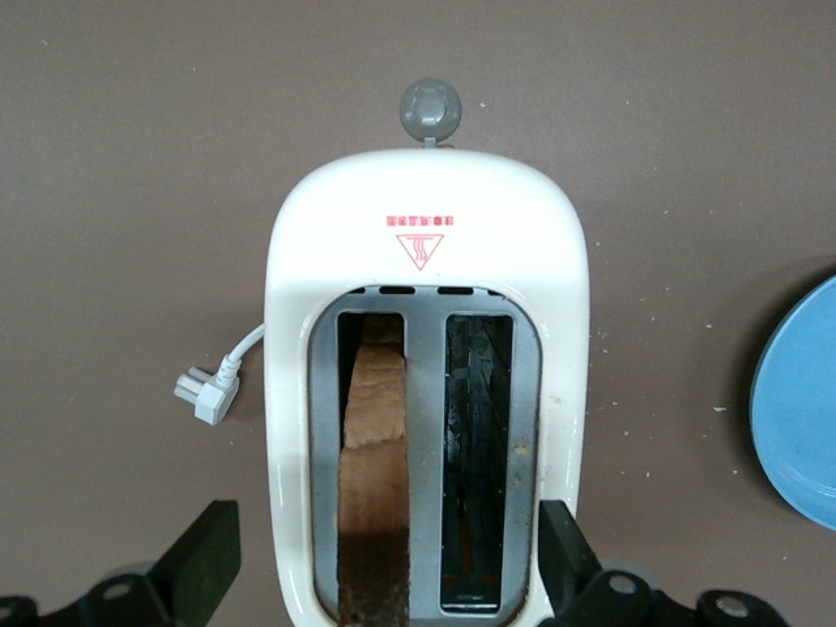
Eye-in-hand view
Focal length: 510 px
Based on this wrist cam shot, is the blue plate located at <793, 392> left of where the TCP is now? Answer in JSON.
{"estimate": false}
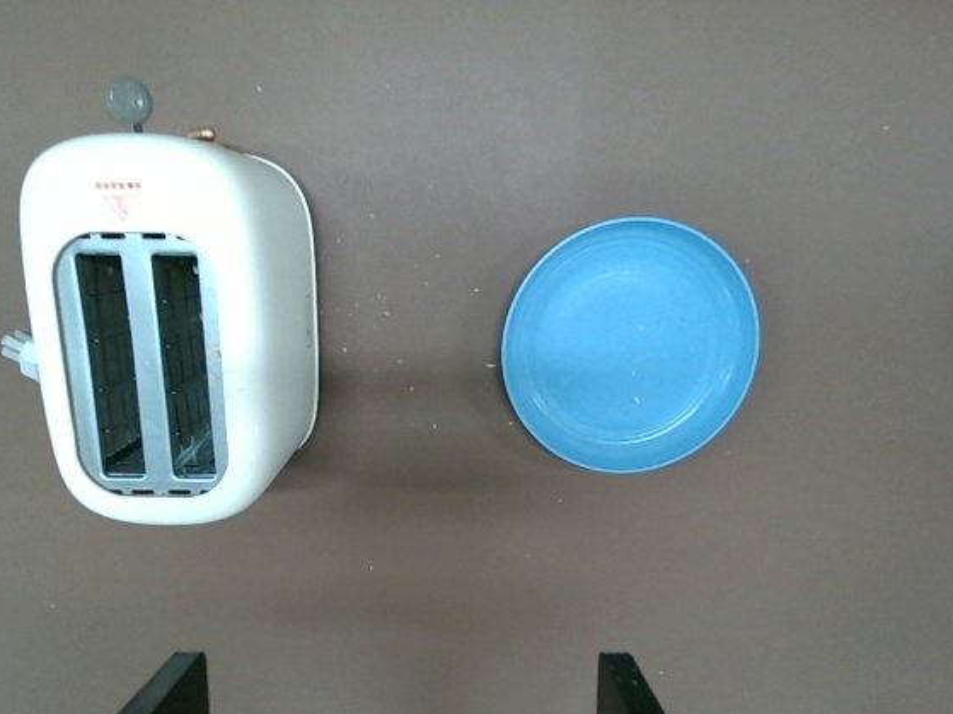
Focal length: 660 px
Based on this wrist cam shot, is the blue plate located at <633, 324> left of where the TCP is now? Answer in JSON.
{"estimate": false}
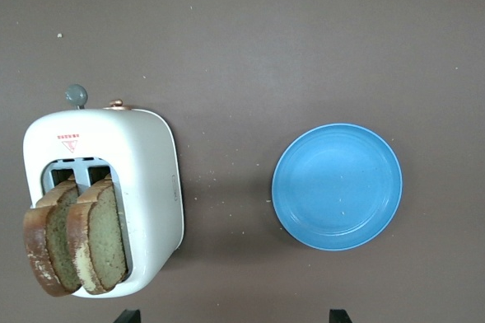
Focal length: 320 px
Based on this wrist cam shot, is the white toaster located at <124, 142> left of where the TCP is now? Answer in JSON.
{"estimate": true}
